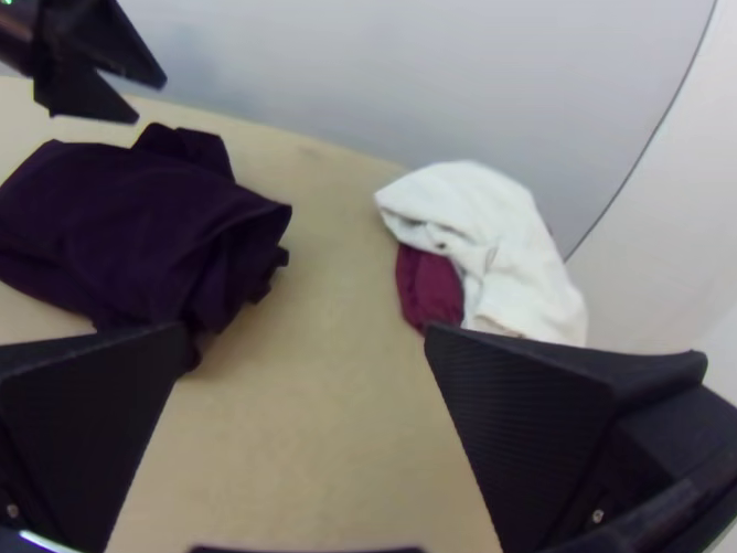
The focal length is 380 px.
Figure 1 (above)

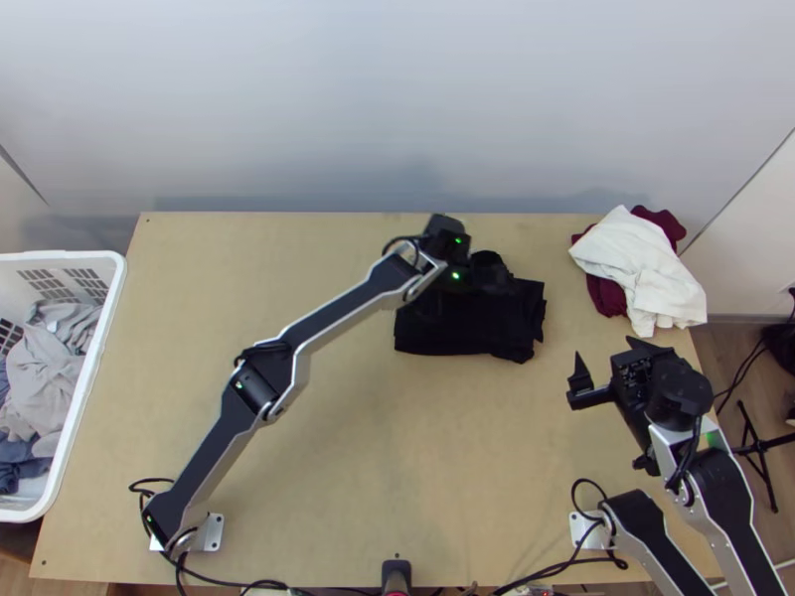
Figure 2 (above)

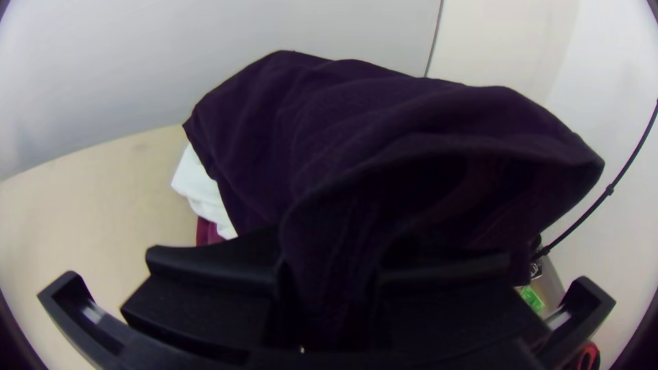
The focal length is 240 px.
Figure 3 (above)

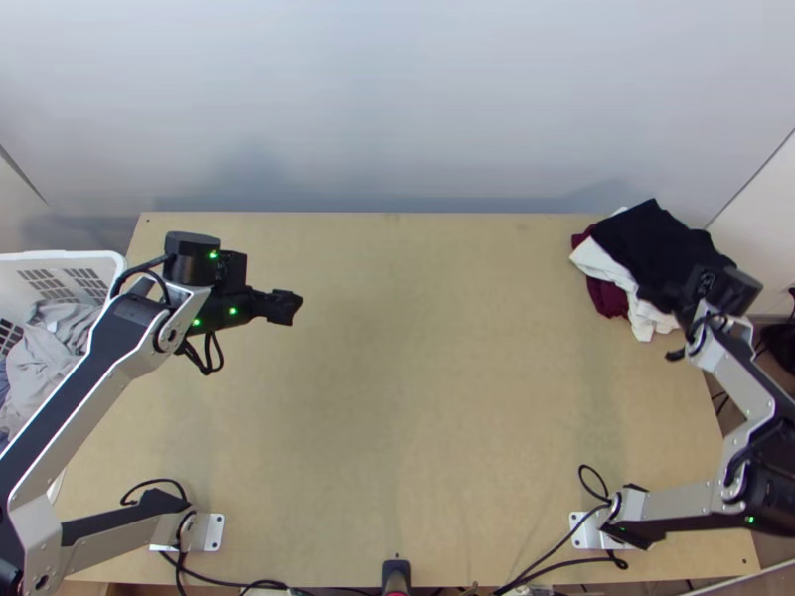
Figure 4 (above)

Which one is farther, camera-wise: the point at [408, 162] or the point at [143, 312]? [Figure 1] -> The point at [408, 162]
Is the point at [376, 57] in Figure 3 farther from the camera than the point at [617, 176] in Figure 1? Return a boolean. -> False
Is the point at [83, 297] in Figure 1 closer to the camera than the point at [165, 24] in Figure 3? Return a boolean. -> True
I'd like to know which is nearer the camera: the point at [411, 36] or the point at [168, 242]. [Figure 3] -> The point at [168, 242]
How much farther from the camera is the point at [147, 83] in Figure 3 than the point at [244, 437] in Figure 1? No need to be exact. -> 0.12m
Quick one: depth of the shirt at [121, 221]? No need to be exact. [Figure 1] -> Approximately 0.23m
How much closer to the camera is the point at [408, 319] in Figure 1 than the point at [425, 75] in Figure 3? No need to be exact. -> 0.21m
